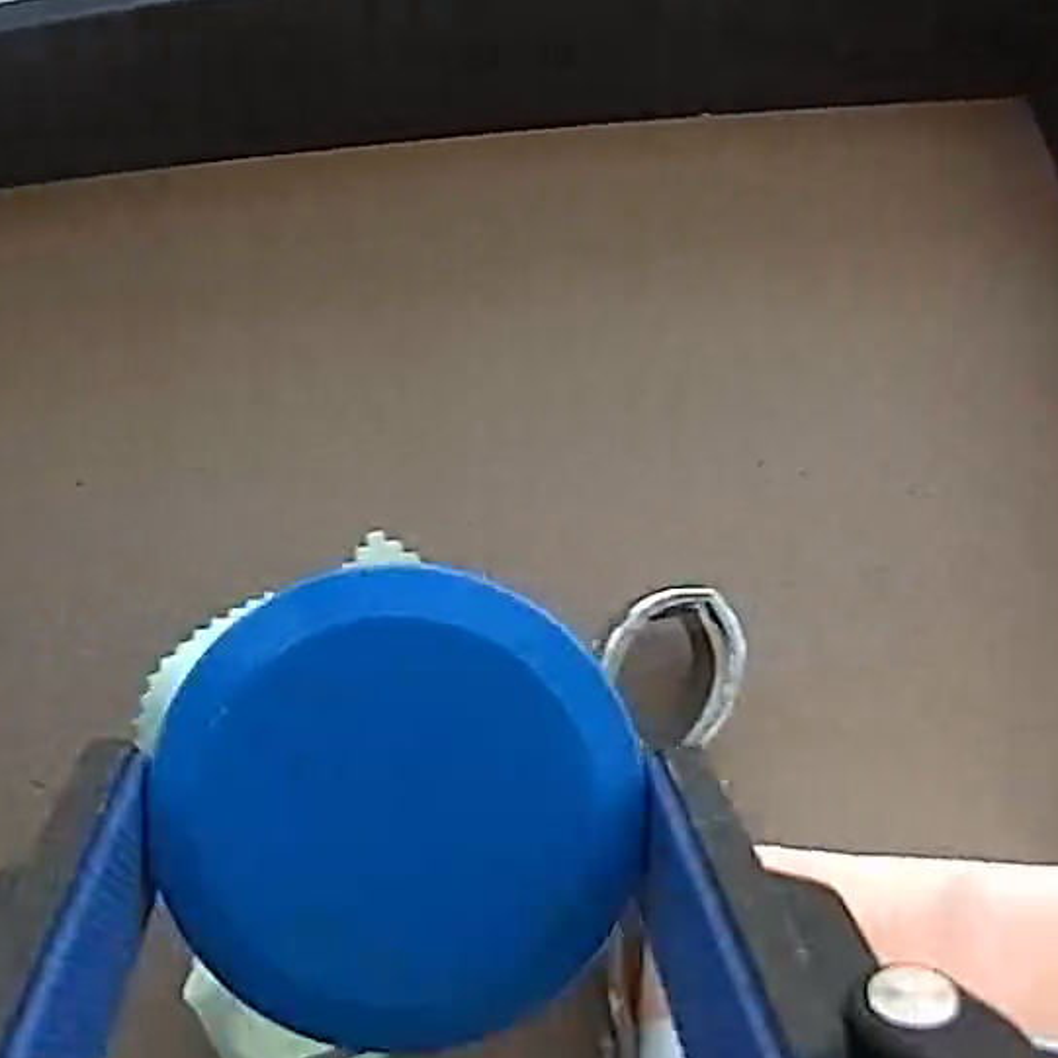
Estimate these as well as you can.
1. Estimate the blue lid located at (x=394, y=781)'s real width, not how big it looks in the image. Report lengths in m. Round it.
0.05
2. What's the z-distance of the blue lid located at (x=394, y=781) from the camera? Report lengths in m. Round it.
0.11
